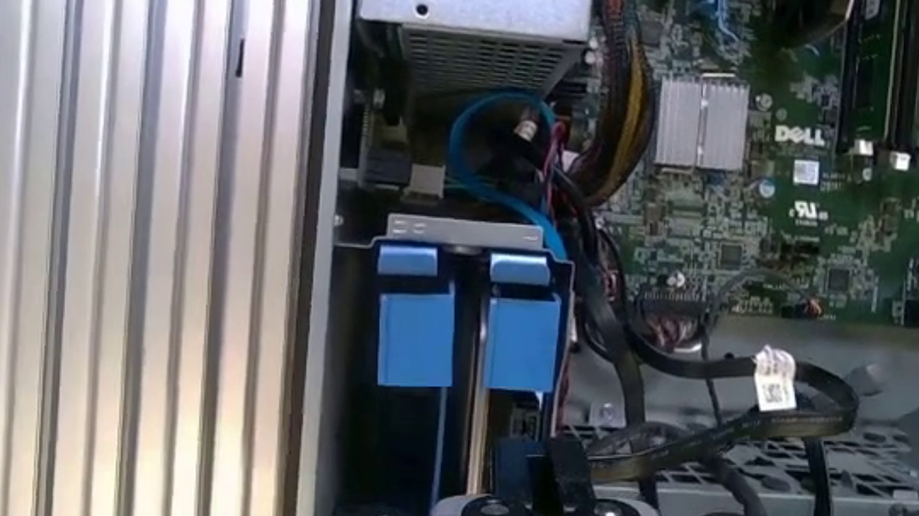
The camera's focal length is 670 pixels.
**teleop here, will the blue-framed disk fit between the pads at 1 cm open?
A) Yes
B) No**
B)

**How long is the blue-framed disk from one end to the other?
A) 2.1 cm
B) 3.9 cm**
B)

